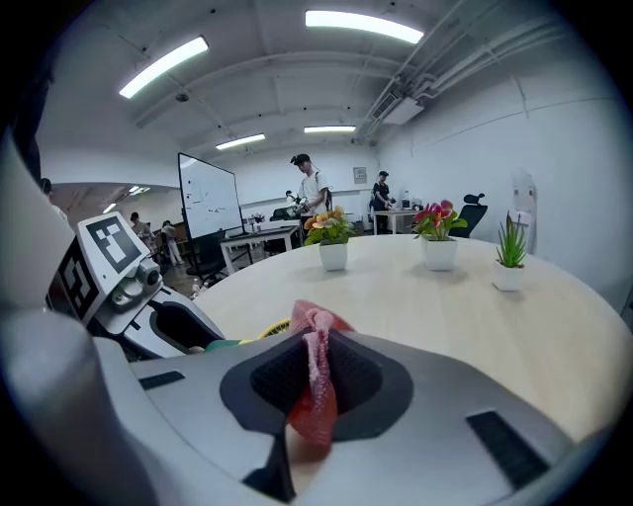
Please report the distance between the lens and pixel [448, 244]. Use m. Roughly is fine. 0.25 metres
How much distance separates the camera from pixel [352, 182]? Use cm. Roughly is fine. 480 centimetres
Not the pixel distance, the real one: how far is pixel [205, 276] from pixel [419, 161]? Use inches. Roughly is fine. 182 inches
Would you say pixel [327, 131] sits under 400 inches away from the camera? yes
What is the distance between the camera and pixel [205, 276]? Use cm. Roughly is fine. 150 centimetres
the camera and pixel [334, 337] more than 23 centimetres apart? no
